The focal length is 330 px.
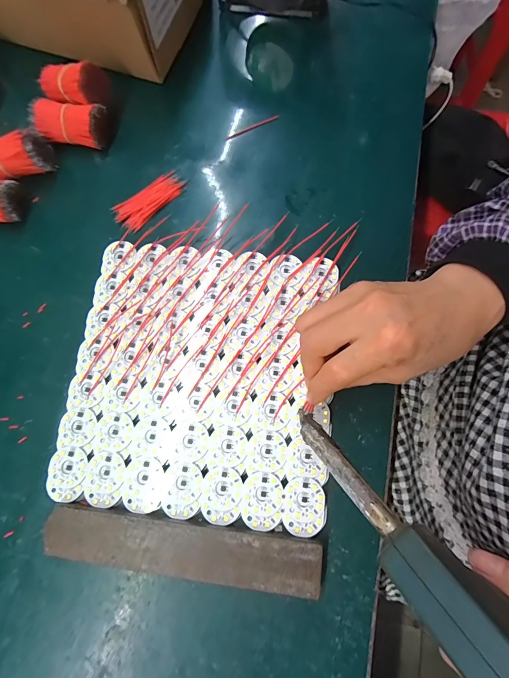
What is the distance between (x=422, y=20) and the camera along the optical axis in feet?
1.210

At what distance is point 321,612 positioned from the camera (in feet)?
0.786

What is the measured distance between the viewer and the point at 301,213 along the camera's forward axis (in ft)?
1.062

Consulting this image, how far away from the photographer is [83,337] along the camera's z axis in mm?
292

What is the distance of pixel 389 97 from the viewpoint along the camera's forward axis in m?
0.354

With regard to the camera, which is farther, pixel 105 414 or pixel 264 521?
pixel 105 414

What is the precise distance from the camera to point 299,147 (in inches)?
13.50

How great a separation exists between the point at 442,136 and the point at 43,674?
760 mm

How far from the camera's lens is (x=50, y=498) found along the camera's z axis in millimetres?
261

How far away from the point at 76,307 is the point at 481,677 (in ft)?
1.143

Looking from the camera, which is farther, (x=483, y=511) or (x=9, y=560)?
(x=9, y=560)

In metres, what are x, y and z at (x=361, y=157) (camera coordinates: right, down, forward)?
(0.108, -0.183, 0.336)

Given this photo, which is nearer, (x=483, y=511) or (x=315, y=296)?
(x=483, y=511)

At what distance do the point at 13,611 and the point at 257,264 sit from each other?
0.331 m

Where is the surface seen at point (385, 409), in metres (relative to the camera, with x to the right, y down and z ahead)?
(0.107, 0.058, 0.273)

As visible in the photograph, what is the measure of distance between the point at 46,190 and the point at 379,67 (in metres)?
0.376

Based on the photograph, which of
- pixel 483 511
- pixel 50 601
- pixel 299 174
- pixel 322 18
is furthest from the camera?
pixel 322 18

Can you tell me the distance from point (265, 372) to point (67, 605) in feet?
0.746

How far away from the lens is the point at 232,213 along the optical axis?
0.325 meters

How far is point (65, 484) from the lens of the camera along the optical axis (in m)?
0.262

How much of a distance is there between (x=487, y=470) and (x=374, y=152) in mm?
300

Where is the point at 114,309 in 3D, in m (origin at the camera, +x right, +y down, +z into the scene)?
(-0.125, -0.027, 0.297)

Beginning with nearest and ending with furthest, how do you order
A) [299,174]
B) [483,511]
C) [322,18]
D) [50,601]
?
[483,511] → [50,601] → [299,174] → [322,18]
